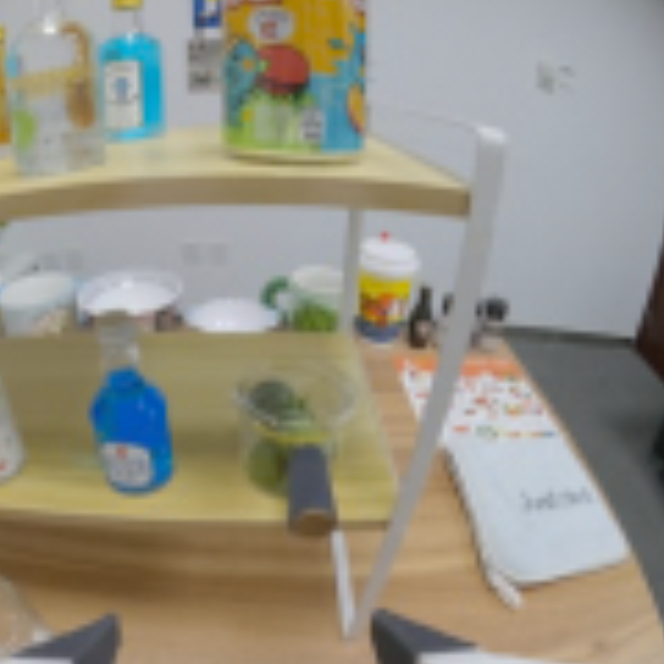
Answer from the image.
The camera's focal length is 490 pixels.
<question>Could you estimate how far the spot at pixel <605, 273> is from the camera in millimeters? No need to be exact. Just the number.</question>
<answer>2387</answer>
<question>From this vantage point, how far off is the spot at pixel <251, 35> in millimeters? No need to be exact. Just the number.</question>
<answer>143</answer>
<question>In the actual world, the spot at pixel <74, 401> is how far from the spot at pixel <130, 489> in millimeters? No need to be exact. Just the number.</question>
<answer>103</answer>
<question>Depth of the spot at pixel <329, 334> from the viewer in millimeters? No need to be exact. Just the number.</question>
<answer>414</answer>
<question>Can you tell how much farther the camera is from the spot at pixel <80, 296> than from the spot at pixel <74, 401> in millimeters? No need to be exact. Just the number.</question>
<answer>313</answer>
